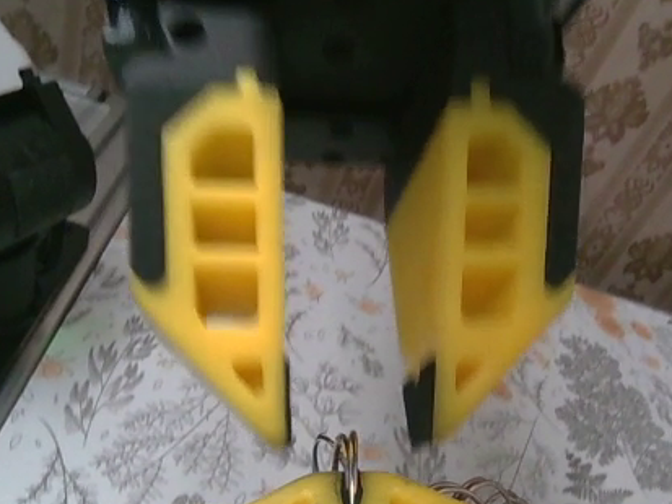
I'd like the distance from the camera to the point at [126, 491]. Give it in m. approx. 0.332 meters
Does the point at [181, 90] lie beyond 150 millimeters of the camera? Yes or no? no
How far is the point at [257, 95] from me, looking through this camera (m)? approx. 0.108 meters
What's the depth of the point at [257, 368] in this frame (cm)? approx. 10.8 centimeters
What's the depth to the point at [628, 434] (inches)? approx. 19.5 inches
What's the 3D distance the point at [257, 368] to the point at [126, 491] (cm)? approx. 26.7 centimeters
